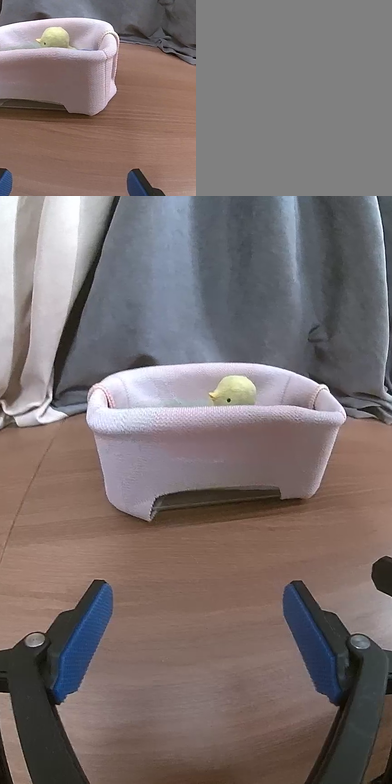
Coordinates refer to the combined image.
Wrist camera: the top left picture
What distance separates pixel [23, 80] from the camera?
217 millimeters.
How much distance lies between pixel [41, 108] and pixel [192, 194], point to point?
247 millimeters.
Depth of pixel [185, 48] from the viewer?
469 millimeters.
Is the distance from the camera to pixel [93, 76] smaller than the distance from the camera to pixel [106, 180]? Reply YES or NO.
NO.
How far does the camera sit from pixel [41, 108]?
264 millimeters.
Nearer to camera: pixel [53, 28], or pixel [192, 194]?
Pixel [192, 194].
